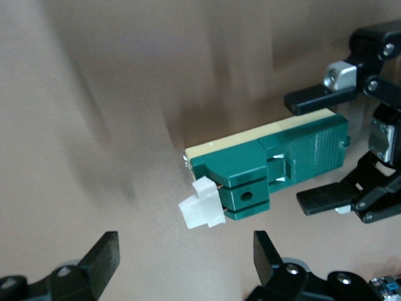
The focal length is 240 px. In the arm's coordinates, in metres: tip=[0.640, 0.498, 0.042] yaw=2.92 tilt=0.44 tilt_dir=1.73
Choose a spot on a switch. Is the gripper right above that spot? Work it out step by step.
Switch: at (275, 165)
Going straight down, the gripper lands at: (178, 191)
Gap right in the picture: about 0.070 m
Gap up in the picture: about 0.036 m
Picture right, in the arm's axes = (cos(yaw), sin(yaw)) = (cos(2.92), sin(2.92)) = (-0.976, 0.220)
Picture up, in the arm's axes = (-sin(yaw), cos(yaw)) = (-0.220, -0.976)
Move = gap right * picture right + gap up * picture up = 0.070 * (-0.976, 0.220) + 0.036 * (-0.220, -0.976) = (-0.076, -0.020) m
New position = tip + move = (0.640, 0.498) + (-0.076, -0.020) = (0.564, 0.478) m
Length of the move = sqrt((-0.076)^2 + (-0.020)^2) = 0.079 m
Lined up (within 0.02 m)? 0.079 >= 0.02, so no
